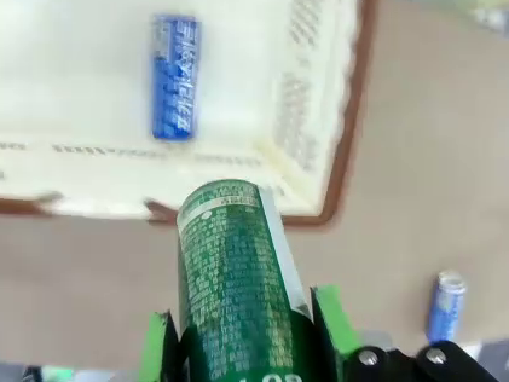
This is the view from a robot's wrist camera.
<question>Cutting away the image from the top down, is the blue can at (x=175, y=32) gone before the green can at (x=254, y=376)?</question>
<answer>Yes.</answer>
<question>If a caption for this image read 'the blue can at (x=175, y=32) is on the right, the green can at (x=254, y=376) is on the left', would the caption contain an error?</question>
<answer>Yes.</answer>
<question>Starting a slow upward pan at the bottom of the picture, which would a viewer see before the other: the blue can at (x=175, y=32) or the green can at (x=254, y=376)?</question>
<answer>The green can.</answer>
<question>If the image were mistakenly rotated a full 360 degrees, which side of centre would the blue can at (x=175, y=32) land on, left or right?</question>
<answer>Left.</answer>
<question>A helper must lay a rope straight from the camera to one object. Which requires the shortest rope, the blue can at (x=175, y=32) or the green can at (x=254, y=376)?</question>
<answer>The green can.</answer>
